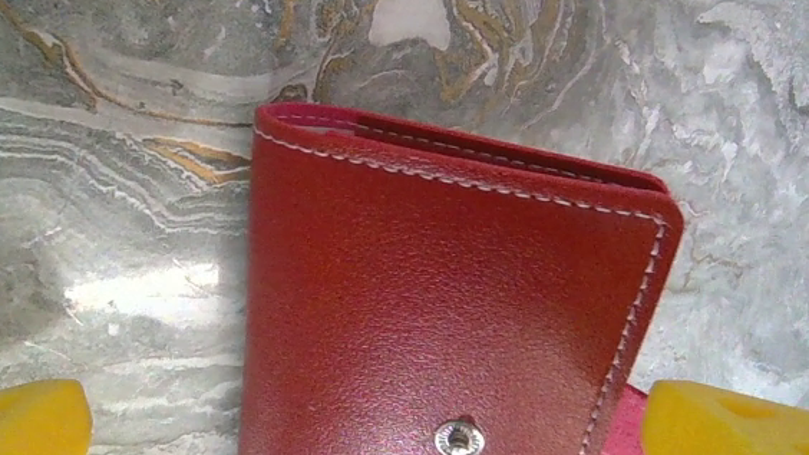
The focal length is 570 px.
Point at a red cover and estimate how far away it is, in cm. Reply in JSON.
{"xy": [443, 277], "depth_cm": 9.4}
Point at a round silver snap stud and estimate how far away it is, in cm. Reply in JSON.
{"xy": [459, 439], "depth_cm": 10.6}
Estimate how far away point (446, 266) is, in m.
0.09
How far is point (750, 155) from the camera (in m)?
0.23
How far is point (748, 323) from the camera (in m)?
0.30
